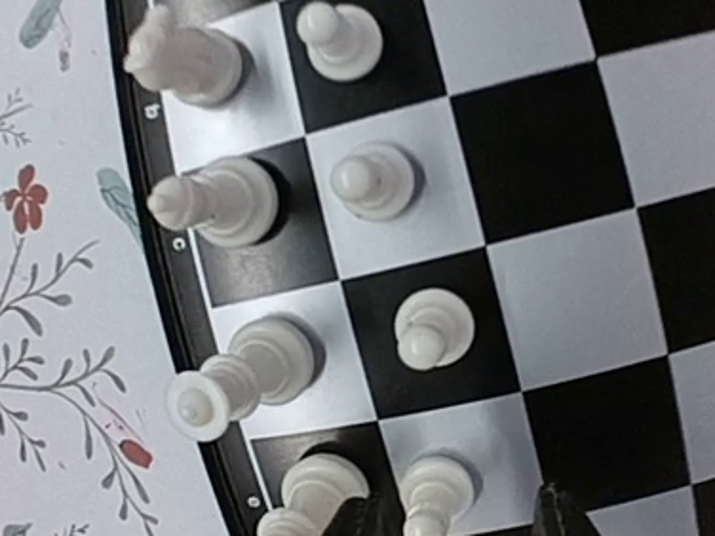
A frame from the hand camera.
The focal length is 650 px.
<question>Can you tell how far the spot at pixel (x=531, y=379) is from the camera? [cm] Round it.</question>
<answer>approximately 13 cm</answer>
<question>How far does the spot at pixel (x=531, y=379) sit from the spot at pixel (x=18, y=240)? [cm] Round it.</question>
<answer>approximately 15 cm</answer>
<question>i need the depth for the spot at pixel (x=215, y=253)
[cm] Round it.</question>
<answer>approximately 14 cm</answer>
<question>the depth at the spot at pixel (x=156, y=432)? [cm] Round it.</question>
<answer>approximately 17 cm</answer>
<question>Using depth, how far is the spot at pixel (x=278, y=282) from the spot at pixel (x=436, y=280)? [cm] Round it.</question>
<answer>approximately 3 cm</answer>
<question>Which one is more in the foreground, the spot at pixel (x=90, y=356) or the spot at pixel (x=436, y=280)?</question>
<answer>the spot at pixel (x=436, y=280)</answer>
